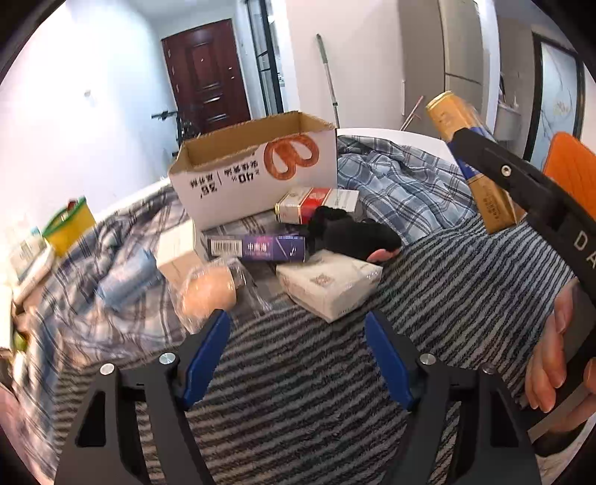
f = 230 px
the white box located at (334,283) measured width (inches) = 2.9
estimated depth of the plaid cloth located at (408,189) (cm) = 28.1
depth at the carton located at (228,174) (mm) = 255
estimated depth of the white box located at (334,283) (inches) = 5.9
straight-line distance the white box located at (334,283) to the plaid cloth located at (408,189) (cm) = 21.3
